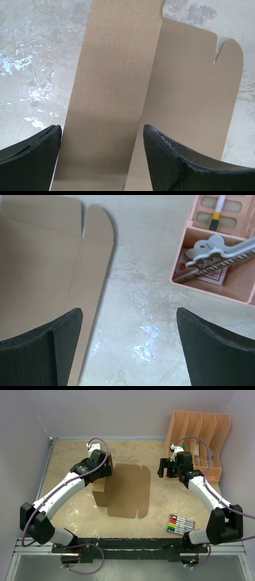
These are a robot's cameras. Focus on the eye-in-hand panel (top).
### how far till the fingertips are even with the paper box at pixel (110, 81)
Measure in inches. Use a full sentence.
In the gripper's forward direction, the gap from the tips to the paper box at pixel (110, 81) measures 0.8 in.

